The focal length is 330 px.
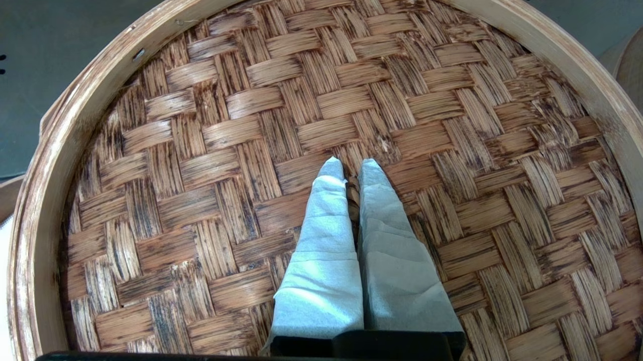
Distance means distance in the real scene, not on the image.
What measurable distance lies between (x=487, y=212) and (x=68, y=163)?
0.181 m

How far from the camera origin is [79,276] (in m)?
0.132

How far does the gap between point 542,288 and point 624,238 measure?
4.4 cm

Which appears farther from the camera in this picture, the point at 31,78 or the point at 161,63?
the point at 31,78

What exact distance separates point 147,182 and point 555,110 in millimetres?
186

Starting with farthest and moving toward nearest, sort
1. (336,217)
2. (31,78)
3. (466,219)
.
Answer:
1. (31,78)
2. (466,219)
3. (336,217)

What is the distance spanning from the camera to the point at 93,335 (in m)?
0.126

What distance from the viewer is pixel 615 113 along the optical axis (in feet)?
0.485

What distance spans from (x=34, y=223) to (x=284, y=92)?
11.6cm

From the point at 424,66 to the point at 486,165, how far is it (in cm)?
5.4

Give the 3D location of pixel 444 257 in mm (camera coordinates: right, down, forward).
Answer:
(50, 30, 132)

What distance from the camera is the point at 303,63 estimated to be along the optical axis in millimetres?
152

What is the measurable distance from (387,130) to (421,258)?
6.6 centimetres

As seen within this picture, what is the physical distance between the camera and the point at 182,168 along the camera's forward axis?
138 millimetres

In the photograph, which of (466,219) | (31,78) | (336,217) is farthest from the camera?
(31,78)

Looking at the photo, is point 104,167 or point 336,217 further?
point 104,167

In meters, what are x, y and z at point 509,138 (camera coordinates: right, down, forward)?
(0.084, -0.021, 0.145)

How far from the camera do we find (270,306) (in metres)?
0.123

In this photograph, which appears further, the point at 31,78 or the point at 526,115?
the point at 31,78

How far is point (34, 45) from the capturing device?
46.4cm

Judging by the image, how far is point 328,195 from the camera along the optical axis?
11.5 centimetres

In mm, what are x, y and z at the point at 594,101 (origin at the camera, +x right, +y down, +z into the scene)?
(128, -39, 152)

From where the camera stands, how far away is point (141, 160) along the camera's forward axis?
0.463ft
